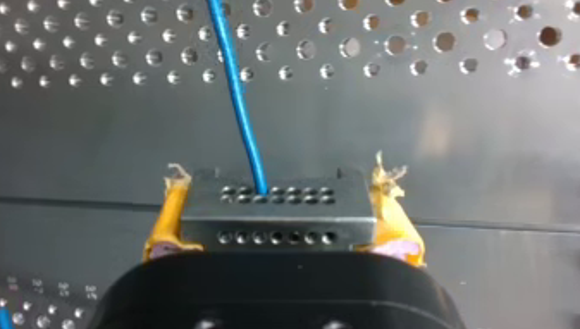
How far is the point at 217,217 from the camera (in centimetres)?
10.9

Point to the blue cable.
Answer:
(231,66)

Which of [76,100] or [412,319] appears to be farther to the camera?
[76,100]

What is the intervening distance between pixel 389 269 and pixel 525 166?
0.162 meters

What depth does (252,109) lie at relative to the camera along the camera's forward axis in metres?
0.251

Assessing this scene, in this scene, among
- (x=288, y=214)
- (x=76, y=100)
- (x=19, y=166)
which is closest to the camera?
(x=288, y=214)

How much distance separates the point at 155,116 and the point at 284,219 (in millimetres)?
177

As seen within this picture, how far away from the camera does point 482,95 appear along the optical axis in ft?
0.723

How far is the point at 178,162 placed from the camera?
0.270 metres

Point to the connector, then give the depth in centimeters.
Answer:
(274,233), 11.1 centimeters

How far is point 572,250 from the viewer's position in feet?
0.734

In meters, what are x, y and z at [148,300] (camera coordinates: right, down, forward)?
(-0.021, 0.020, 0.076)

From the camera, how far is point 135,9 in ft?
0.842

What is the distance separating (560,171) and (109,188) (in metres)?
0.224

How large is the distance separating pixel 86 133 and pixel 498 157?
21.0 centimetres

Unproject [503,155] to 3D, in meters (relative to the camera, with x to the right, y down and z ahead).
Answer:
(0.091, -0.004, 0.223)

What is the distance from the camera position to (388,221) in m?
0.117

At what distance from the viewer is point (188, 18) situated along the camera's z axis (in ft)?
0.829

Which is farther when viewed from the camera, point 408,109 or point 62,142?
point 62,142
